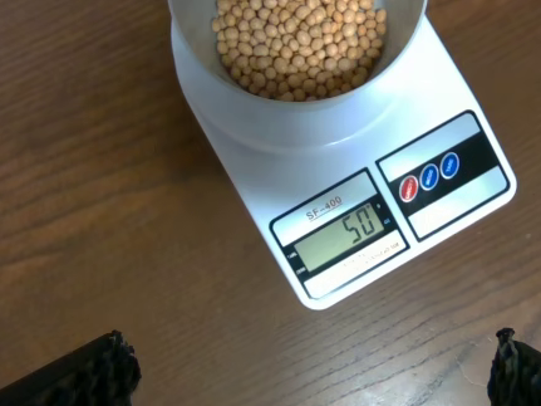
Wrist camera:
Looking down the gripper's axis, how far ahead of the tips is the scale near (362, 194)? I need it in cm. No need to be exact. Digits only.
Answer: 15
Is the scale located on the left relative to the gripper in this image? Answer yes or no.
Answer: no
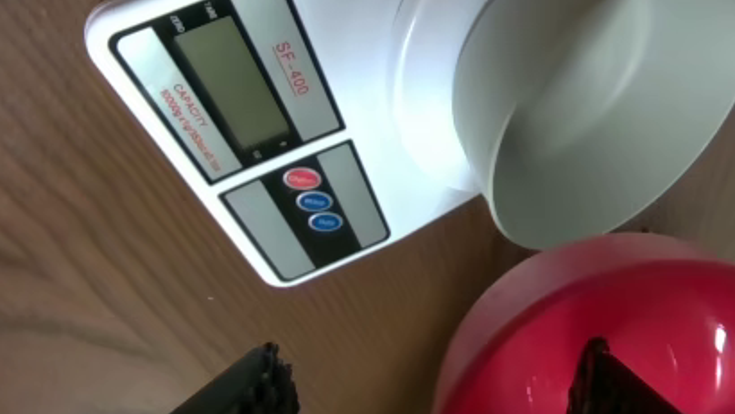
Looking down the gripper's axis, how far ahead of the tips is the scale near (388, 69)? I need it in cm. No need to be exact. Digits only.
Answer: 14
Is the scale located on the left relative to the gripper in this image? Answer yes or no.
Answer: yes
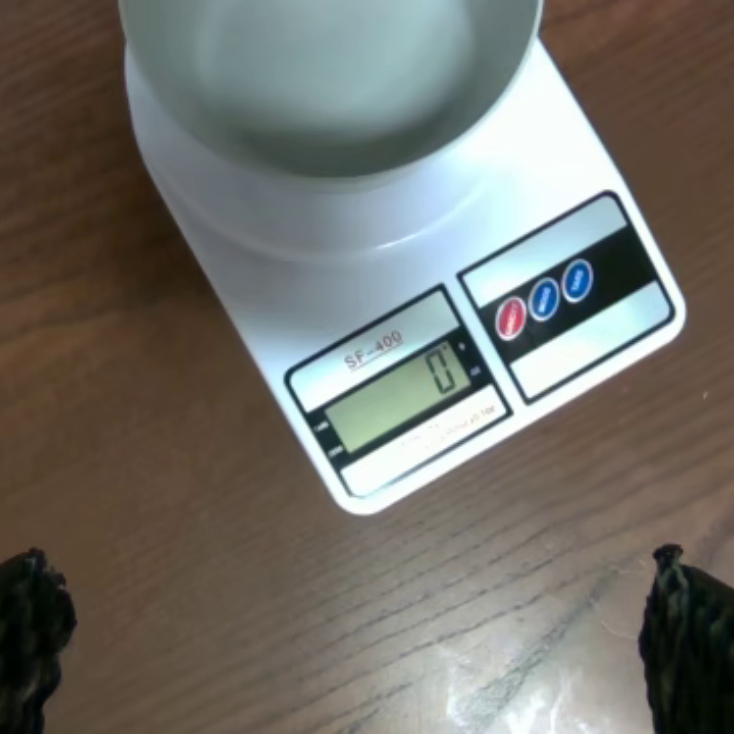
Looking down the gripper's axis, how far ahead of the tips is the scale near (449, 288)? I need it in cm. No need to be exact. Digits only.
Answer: 16
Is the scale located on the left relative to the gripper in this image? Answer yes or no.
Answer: no
